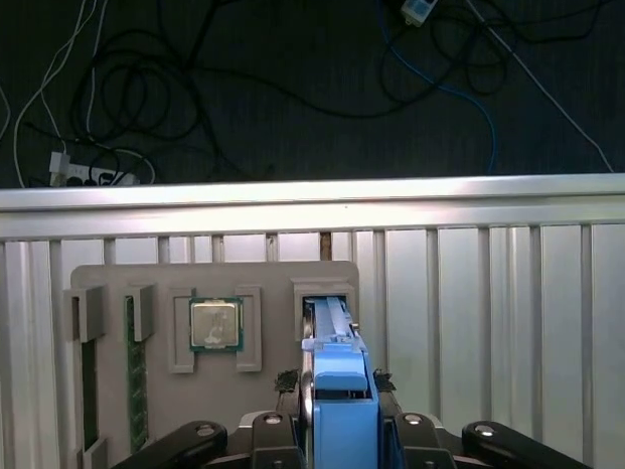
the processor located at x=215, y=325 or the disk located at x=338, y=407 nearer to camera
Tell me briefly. The disk is nearer.
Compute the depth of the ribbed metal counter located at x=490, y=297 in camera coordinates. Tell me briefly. The ribbed metal counter located at x=490, y=297 sits about 0.300 m away.
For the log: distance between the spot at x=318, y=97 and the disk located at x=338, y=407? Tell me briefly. I'd say 1.078 m.
